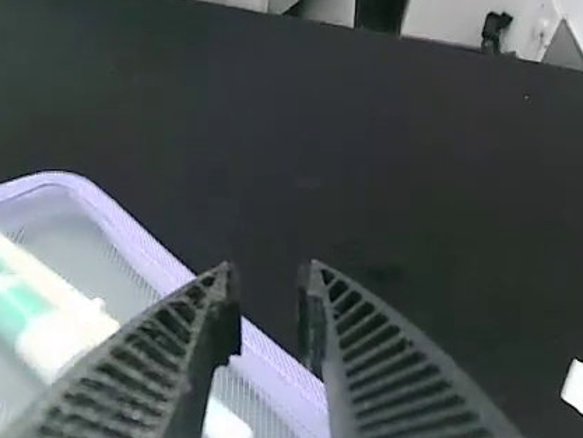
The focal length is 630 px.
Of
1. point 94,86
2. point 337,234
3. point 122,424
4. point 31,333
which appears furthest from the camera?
point 94,86

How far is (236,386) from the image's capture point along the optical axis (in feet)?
0.79

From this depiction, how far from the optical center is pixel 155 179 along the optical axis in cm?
30.9

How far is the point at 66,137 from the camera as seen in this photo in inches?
12.70

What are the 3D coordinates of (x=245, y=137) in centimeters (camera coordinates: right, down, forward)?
(-2.5, -4.4, 33.6)

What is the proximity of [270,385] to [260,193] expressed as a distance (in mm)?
100

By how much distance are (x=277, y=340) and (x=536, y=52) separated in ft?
3.89

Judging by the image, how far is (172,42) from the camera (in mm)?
391

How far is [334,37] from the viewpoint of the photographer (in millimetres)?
414

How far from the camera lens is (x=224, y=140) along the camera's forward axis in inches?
13.09

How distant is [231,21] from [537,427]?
11.83 inches

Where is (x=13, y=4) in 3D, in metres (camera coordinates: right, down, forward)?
(-0.181, -0.139, 0.402)

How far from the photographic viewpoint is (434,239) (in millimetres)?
301

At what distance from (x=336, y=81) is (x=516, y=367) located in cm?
19.6

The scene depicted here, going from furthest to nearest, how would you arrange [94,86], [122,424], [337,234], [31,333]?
[94,86]
[337,234]
[31,333]
[122,424]

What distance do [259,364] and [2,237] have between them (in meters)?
0.13

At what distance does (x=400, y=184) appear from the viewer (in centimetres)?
32.3

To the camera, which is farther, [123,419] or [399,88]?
[399,88]

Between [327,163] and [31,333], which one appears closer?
[31,333]

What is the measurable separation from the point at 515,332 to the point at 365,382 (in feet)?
0.64

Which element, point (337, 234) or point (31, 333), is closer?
point (31, 333)

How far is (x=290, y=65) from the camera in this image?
38.6cm

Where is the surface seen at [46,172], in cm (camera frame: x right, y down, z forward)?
(-11.8, -2.2, 30.4)
